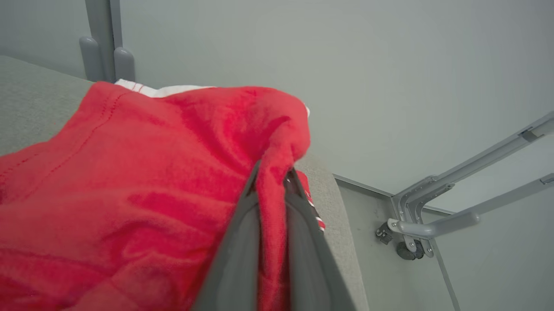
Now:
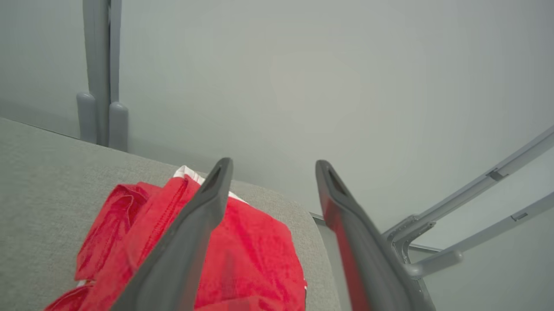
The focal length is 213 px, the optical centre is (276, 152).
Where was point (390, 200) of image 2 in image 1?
[409, 161]
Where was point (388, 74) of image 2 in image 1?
[425, 9]
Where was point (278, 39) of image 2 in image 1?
out of view
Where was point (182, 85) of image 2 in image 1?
[189, 24]
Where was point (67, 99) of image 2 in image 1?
[69, 44]
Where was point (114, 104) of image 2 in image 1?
[118, 50]
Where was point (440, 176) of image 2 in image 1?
[467, 136]
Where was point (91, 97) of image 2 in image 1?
[95, 42]
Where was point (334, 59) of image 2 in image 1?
out of view
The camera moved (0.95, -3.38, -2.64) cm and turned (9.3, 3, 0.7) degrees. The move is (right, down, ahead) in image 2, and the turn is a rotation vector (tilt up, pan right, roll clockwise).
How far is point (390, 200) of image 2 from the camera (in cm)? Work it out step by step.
Same point in image 1: (409, 161)
Lens distortion: small
With the camera's turn undone = (409, 161) rotated by (-9.3, -3, -0.7) degrees = (397, 194)
Parallax in x = 397 - 390 = 7 px, too small to triangulate
Estimated depth ≈ 84.2 cm
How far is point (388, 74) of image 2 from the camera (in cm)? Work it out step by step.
Same point in image 1: (425, 9)
Lens distortion: too large to triangulate
Estimated depth ≈ 48.6 cm
